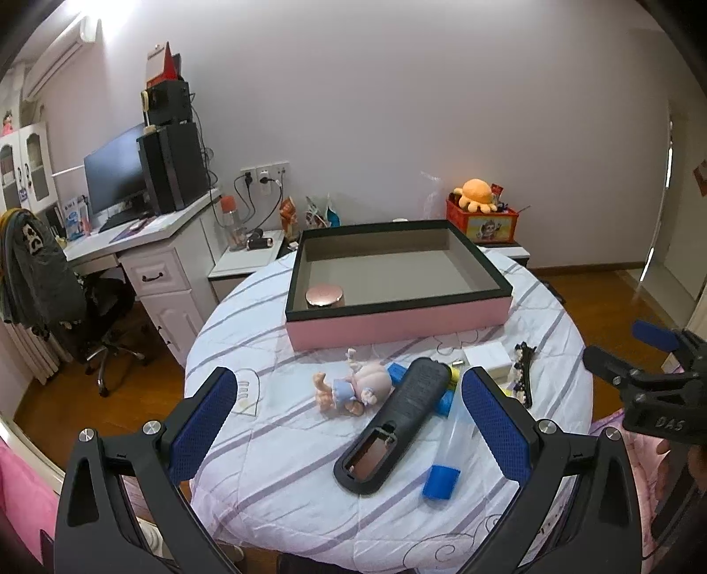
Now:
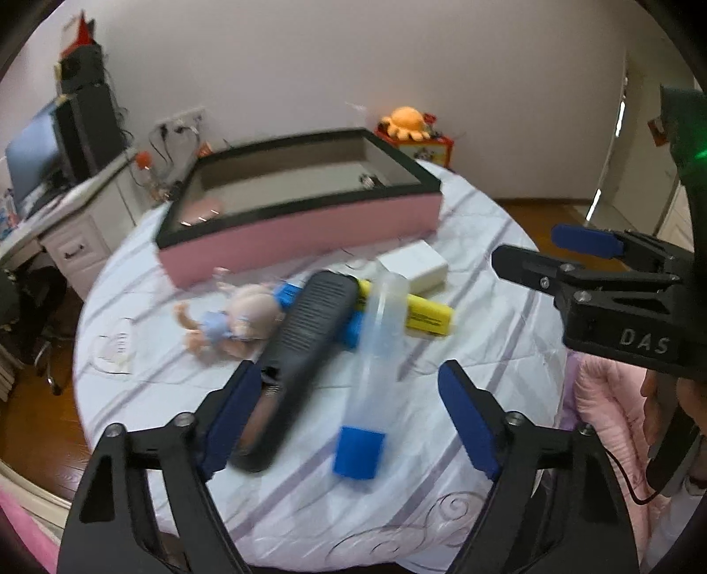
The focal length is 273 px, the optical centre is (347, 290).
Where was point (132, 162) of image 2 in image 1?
[215, 203]
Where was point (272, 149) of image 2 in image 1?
[370, 232]
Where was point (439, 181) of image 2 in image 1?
[511, 286]
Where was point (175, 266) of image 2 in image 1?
[298, 335]
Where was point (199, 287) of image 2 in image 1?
[317, 354]
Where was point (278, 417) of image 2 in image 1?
[390, 458]
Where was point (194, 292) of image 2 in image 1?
[313, 358]
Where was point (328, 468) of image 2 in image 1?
[418, 492]
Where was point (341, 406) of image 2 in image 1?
[432, 452]
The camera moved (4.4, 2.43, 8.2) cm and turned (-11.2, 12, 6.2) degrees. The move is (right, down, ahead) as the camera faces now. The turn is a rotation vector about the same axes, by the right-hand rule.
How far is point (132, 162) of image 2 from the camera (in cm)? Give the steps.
In image 1: (215, 203)
Lens distortion: too large to triangulate
Estimated depth ~ 80.0 cm
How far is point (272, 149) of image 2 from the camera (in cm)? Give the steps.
In image 1: (370, 232)
Lens distortion: too large to triangulate
Estimated depth ~ 37.6 cm
